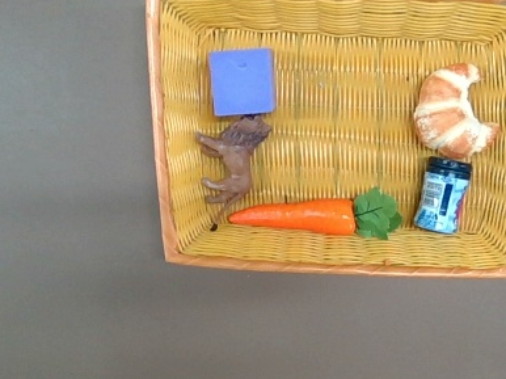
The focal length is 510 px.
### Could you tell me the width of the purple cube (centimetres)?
6.1

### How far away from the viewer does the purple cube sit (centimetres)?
50.0

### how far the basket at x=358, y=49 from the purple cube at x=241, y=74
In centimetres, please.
13.3

